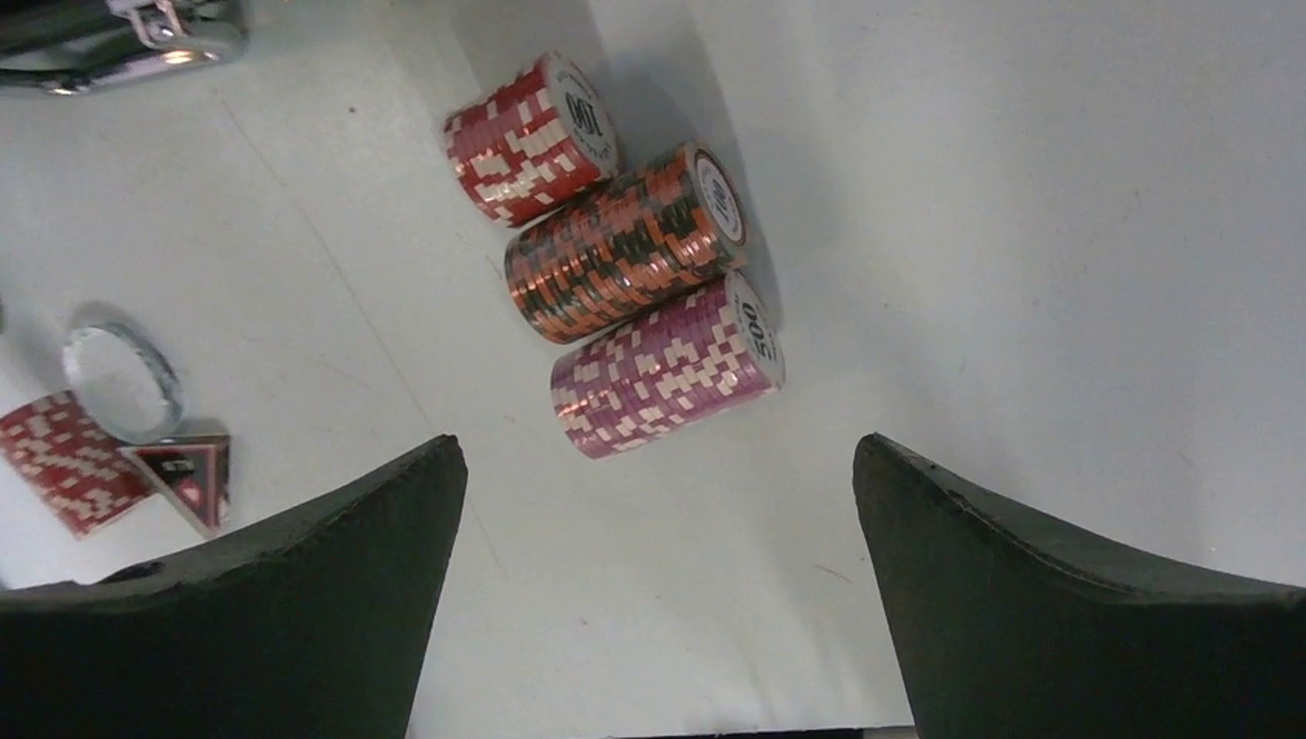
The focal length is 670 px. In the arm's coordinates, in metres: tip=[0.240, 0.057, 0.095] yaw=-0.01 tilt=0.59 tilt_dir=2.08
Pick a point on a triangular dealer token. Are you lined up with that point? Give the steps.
Triangular dealer token: pixel (184, 462)
Going straight down, the gripper lands at: (710, 372)
Gap right in the picture ≈ -0.279 m
Gap up in the picture ≈ -0.092 m
Picture right, in the arm's axes = (cos(yaw), sin(yaw)) = (cos(-0.01), sin(-0.01)) = (1.000, -0.010)
Picture up, in the arm's axes = (-sin(yaw), cos(yaw)) = (0.010, 1.000)
Move = gap right · picture right + gap up · picture up = -0.279 · (1.000, -0.010) + (-0.092) · (0.010, 1.000) = (-0.280, -0.089) m
New position = tip + move = (0.240, 0.057) + (-0.280, -0.089) = (-0.040, -0.032) m
Length of the move = √((-0.280)² + (-0.089)²) = 0.294 m
Lined up (within 0.02 m)? 0.294 ≥ 0.02, so no
